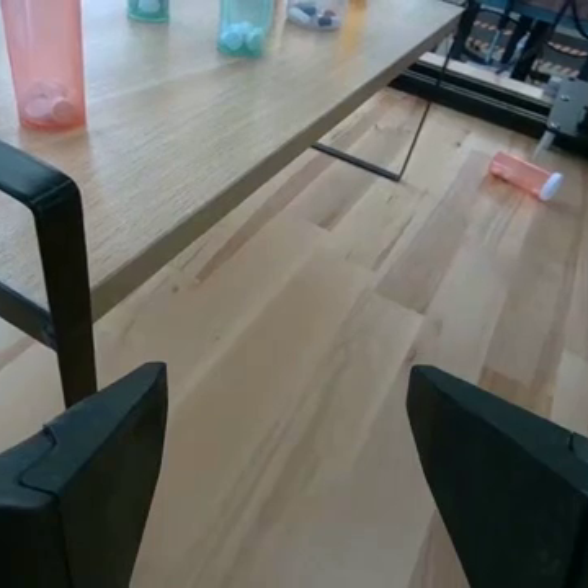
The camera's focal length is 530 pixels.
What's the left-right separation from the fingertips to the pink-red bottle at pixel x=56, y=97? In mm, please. 75 to the left
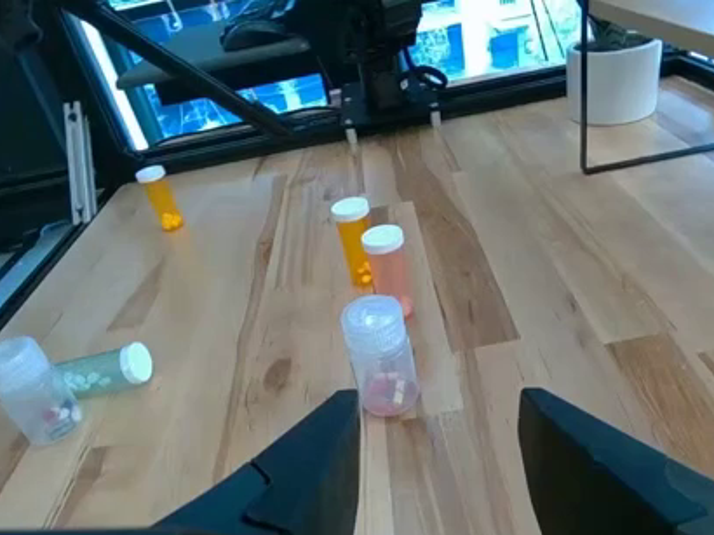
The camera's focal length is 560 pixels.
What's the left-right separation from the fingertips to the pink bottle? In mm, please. 20 to the left
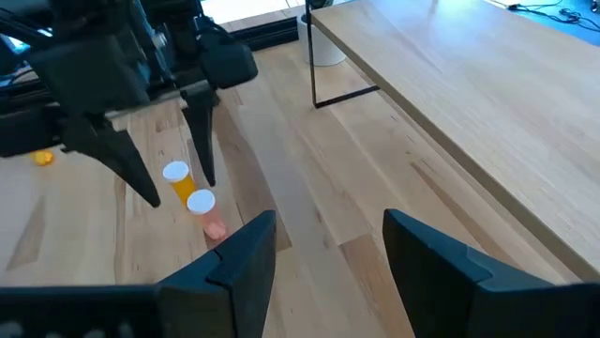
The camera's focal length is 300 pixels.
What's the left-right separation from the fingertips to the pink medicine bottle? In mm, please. 111 to the left
